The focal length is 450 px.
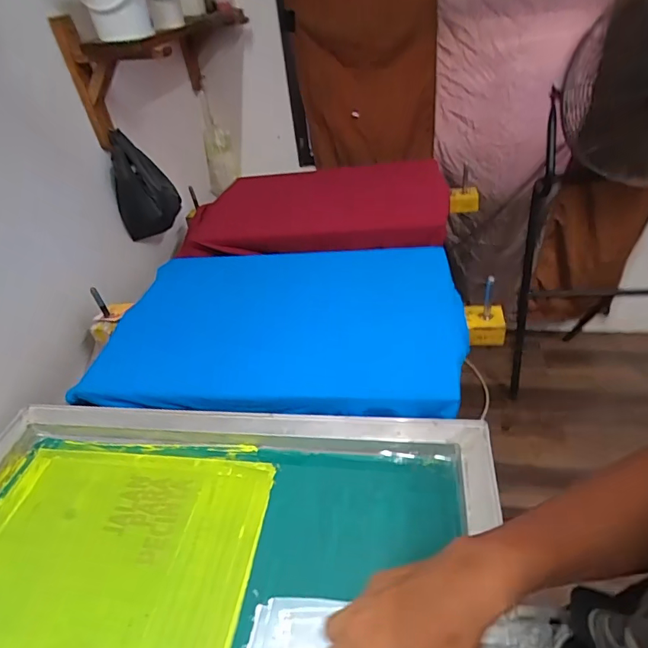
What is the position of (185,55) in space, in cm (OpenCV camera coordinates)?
(-38.3, -74.4, 123.7)

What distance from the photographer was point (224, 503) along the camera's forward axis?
537mm

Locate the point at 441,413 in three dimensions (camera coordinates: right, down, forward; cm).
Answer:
(16.3, 12.4, 61.9)

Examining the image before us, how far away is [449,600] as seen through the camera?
0.283 meters

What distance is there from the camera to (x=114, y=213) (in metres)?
1.109

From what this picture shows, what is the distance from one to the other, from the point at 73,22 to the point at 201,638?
1010 millimetres

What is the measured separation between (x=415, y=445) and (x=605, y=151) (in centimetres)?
114.5

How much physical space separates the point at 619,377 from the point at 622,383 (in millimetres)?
37

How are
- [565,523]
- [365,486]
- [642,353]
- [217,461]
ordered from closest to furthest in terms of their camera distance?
[565,523] → [365,486] → [217,461] → [642,353]

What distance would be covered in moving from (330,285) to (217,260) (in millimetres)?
253

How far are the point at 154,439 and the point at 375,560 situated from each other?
1.118 ft

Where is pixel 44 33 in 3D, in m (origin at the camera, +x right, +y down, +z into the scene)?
(-0.524, -0.544, 0.837)

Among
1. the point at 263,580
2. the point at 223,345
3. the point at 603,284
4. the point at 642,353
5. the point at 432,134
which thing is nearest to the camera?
the point at 263,580

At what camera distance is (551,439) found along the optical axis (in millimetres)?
1548

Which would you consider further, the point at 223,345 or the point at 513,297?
the point at 513,297

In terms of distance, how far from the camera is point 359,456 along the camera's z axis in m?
0.566

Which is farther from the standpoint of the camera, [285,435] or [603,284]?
[603,284]

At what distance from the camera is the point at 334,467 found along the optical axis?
557 mm

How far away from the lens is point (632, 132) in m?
1.213

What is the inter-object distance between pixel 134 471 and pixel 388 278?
0.601m

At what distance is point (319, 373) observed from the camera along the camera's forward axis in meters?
0.946

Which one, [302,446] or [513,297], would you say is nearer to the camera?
[302,446]

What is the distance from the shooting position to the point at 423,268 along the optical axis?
3.048ft
